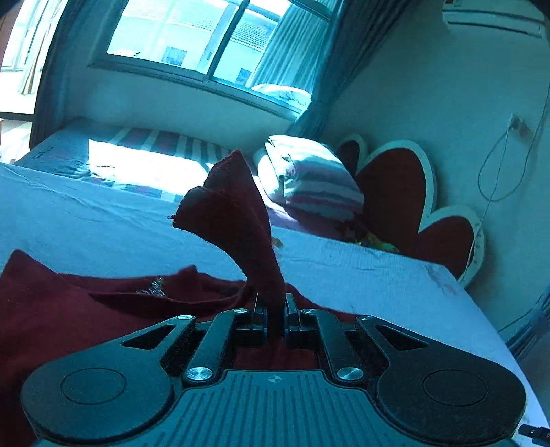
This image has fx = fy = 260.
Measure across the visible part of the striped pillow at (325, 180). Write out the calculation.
Real size ≈ 48.3 cm
Edges: (272, 164), (360, 191)
Apparent size = √((360 - 272)² + (191 - 164)²) = 92 px
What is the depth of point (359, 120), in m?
1.73
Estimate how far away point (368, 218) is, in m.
1.49
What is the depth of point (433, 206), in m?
1.11
